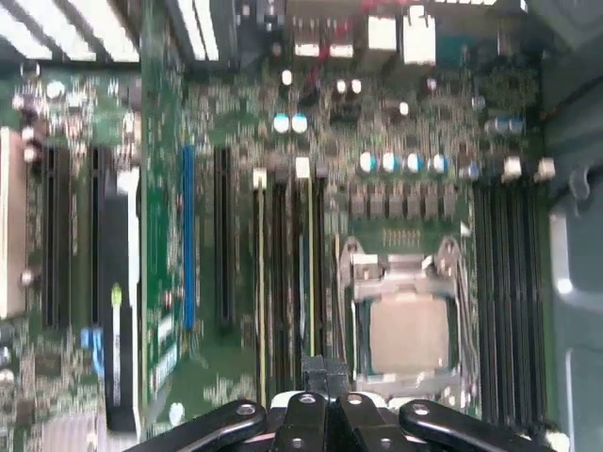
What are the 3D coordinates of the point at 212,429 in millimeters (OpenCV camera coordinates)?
(-22, 50, 94)

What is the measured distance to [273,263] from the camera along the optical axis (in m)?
0.195

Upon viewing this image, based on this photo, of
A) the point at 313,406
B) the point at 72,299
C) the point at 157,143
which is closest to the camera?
the point at 313,406

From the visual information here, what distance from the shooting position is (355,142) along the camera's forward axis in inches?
8.09

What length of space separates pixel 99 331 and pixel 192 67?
0.456 ft

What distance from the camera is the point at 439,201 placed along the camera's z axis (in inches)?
8.19

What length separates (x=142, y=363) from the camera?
122mm

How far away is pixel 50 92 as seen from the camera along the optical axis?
18.7cm

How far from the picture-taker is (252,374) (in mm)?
194

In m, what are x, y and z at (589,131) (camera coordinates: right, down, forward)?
(0.151, -0.052, 0.192)

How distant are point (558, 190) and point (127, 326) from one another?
23.2cm

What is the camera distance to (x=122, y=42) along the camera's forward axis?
173mm

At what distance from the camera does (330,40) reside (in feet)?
0.626

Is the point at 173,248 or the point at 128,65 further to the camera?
the point at 128,65

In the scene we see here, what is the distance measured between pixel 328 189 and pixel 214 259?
0.071 meters

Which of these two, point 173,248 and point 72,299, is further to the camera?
point 72,299

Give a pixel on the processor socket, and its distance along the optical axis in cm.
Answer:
(410, 330), 19.8 cm

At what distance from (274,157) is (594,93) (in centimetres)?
16.5
